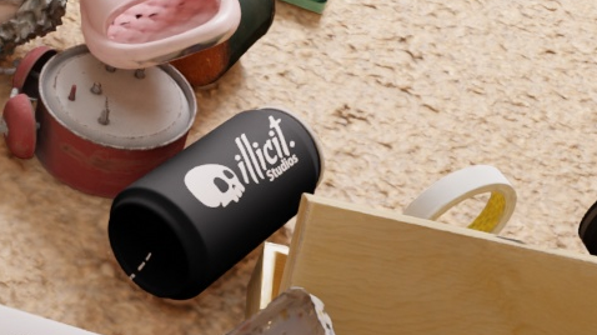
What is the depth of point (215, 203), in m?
0.708
